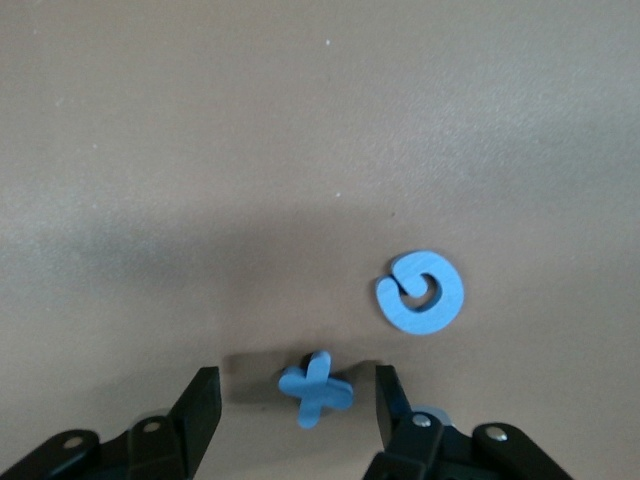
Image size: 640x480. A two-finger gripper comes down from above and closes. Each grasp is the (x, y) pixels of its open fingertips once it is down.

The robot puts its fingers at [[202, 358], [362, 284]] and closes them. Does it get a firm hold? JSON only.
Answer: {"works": false, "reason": "misses"}

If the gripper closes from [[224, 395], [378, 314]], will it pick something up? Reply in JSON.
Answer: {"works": false, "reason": "slips"}

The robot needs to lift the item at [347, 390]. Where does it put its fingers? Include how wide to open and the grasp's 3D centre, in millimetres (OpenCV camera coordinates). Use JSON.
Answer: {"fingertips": [[256, 375], [377, 399]], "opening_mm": 51, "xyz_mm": [-2, 60, 158]}

